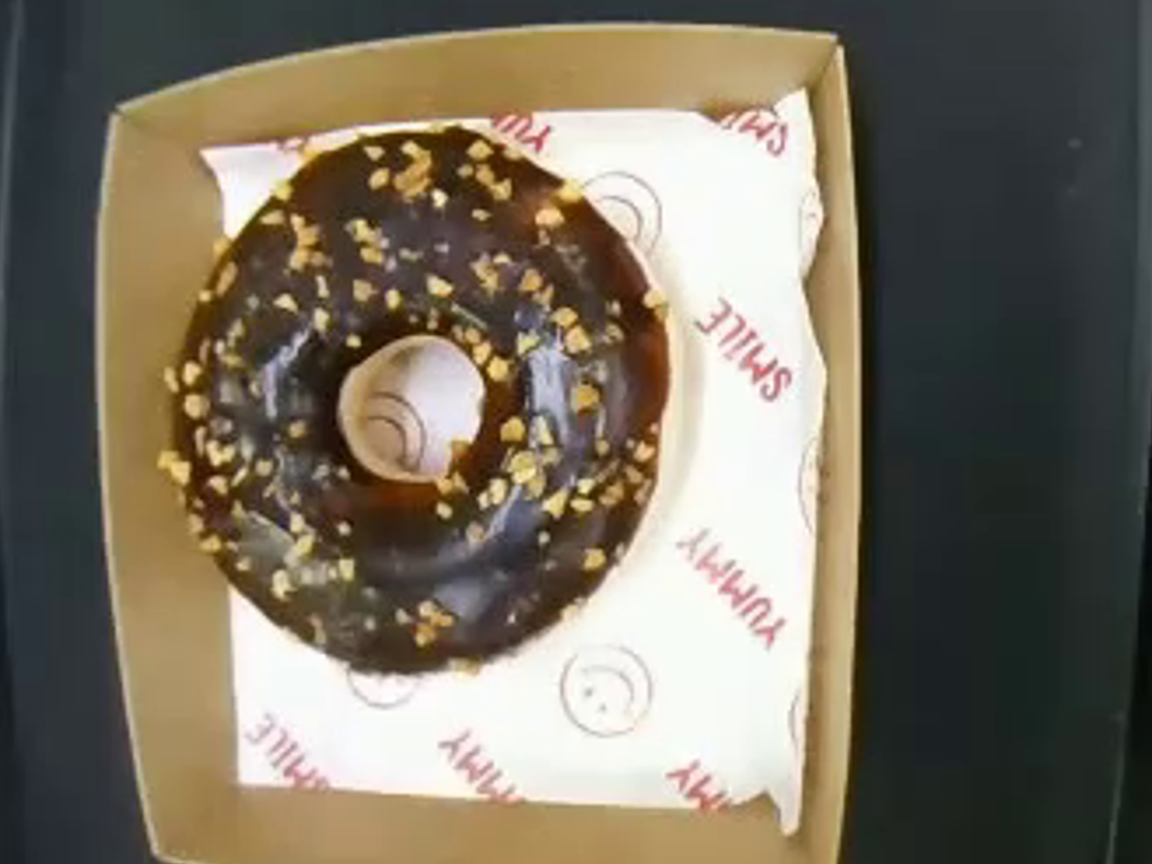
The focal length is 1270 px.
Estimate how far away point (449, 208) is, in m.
0.193
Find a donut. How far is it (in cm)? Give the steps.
Pixel: (411, 239)
Opposite edges: (288, 627), (555, 175)
Apparent size = sqrt((555 - 288)^2 + (627 - 175)^2) = 525 px
Real size ≈ 8.8 cm
Distance from the camera = focal length * real size / apparent size = 1270 * 8.8 / 525 = 21.3 cm
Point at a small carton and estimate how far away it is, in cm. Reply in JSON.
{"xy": [334, 841], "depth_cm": 23.4}
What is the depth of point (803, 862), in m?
0.225
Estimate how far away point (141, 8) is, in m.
0.225
